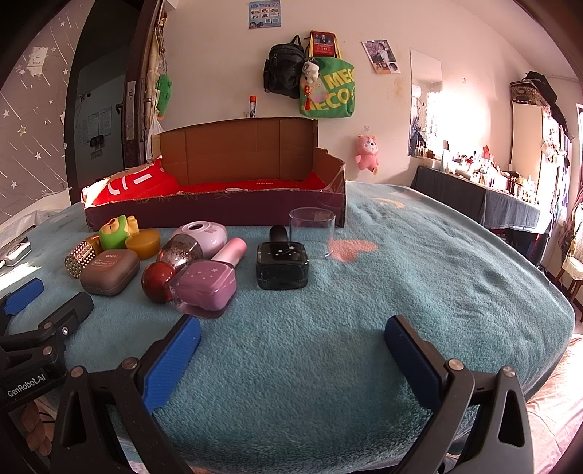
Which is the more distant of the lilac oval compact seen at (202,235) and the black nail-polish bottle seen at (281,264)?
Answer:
The lilac oval compact.
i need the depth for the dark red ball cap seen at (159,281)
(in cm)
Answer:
Around 11.8 cm.
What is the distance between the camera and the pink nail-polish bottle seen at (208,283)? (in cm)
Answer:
Around 11.7 cm.
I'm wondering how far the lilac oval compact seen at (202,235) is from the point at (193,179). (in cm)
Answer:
Around 35.2 cm.
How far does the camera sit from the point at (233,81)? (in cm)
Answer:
Around 102.5 cm.
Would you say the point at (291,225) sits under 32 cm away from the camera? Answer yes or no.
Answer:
Yes.
